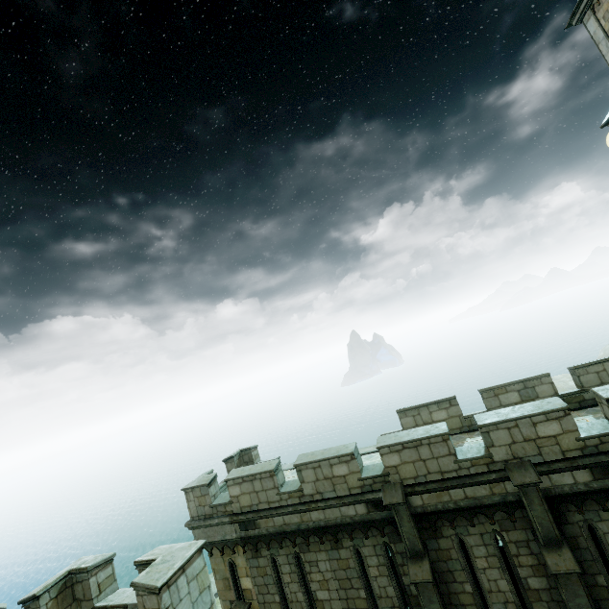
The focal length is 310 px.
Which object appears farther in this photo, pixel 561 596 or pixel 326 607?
pixel 326 607

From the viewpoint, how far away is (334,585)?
10.2 metres

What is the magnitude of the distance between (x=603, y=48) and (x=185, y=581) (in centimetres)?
2716

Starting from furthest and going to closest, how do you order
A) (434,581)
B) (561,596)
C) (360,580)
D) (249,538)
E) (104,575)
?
(249,538) > (360,580) > (434,581) > (561,596) > (104,575)

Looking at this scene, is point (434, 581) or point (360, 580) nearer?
point (434, 581)

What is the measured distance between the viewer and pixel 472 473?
873cm

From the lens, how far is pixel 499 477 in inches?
330

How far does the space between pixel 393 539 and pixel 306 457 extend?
11.5 ft

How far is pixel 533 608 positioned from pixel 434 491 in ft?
12.0

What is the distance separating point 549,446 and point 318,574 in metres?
8.36

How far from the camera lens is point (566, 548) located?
7.78 m

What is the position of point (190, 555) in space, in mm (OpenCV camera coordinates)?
(-2269, 4996, 6132)

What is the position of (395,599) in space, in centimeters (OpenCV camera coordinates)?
(280, 908, 950)

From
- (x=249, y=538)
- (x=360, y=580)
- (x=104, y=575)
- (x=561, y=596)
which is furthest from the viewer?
(x=249, y=538)

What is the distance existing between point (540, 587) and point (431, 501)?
3203 millimetres

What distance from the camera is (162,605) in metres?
5.41

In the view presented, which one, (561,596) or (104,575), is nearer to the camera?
(104,575)

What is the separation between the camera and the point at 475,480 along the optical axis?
8564 mm

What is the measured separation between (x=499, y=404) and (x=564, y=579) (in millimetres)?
4997

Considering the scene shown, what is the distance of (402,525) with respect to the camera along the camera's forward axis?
9.25 m

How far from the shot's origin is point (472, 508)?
348 inches

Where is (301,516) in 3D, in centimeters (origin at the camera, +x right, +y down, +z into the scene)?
(-11, 716, 1044)

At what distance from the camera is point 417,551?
29.8 ft
